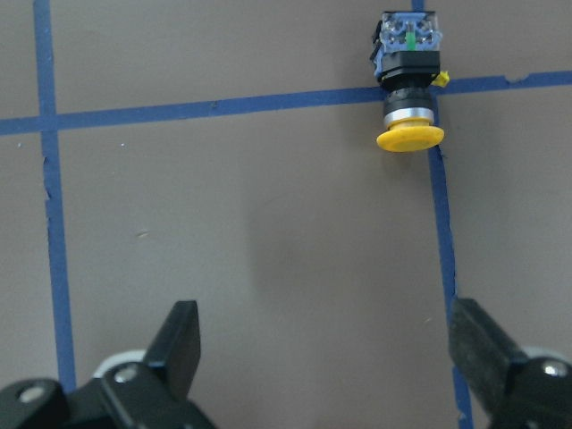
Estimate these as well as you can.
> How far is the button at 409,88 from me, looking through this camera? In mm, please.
242 mm.
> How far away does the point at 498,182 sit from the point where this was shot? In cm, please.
27.4 cm.
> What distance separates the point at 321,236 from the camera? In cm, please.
26.3 cm.
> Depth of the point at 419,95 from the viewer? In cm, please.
24.1 cm.
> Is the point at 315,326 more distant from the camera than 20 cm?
Yep.
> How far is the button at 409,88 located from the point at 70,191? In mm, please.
211 mm.
